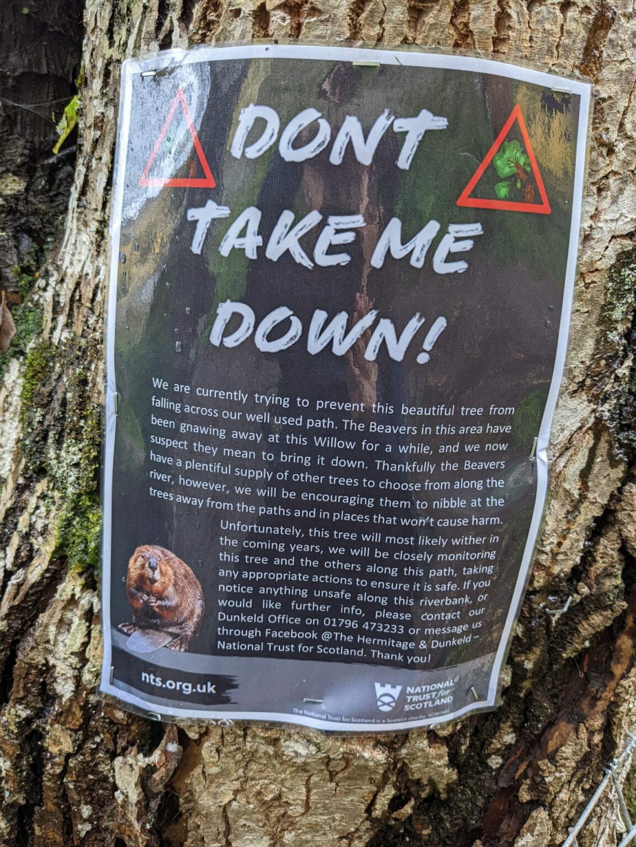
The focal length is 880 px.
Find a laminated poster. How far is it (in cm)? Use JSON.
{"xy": [330, 379], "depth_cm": 38.7}
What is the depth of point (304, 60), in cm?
36.8
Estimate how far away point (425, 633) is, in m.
0.420
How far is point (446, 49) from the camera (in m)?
0.370
